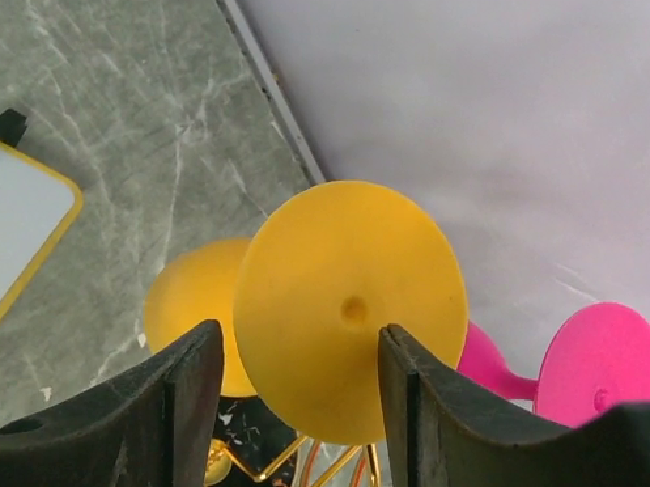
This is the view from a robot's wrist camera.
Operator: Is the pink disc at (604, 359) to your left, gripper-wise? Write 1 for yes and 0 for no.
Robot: 0
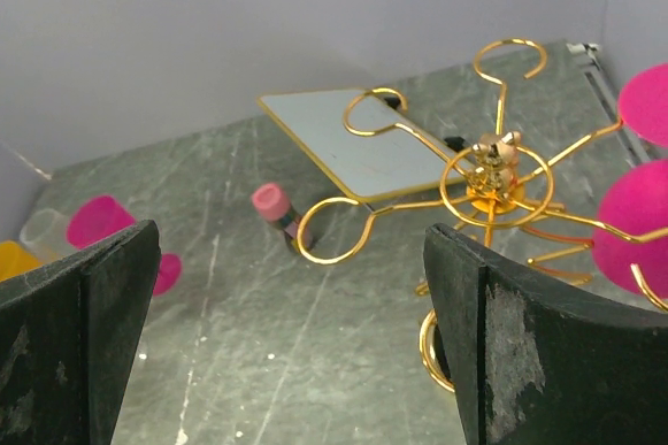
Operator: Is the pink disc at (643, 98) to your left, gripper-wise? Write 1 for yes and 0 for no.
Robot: 0
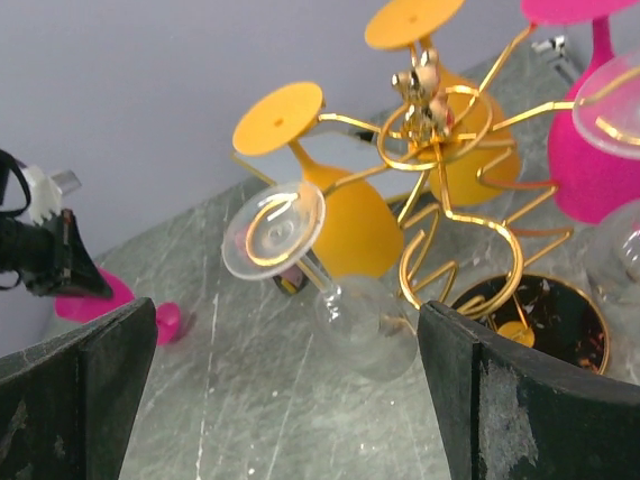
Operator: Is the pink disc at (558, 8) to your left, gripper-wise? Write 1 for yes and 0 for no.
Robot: 0
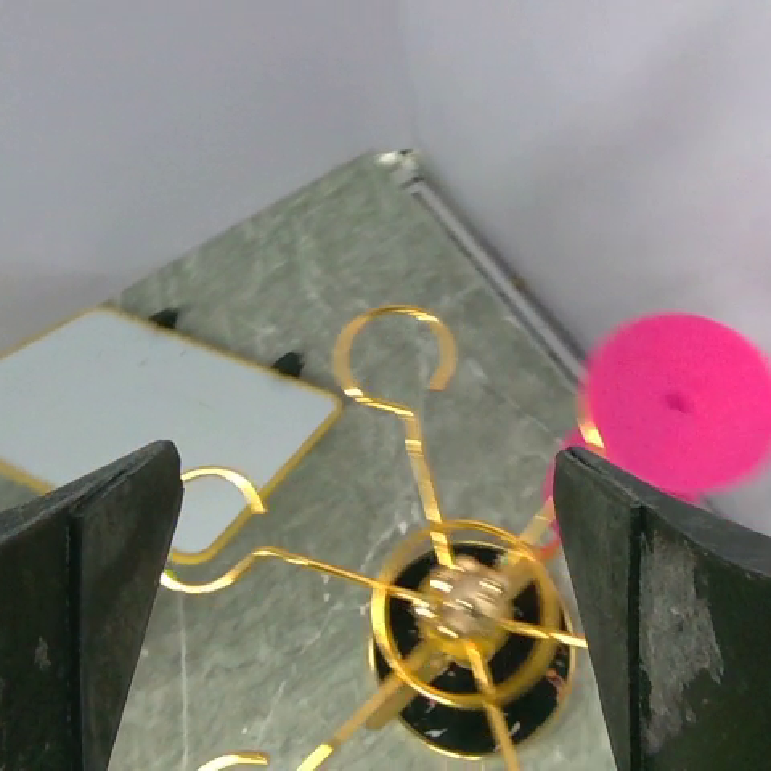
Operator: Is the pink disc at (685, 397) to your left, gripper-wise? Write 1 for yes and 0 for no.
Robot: 0
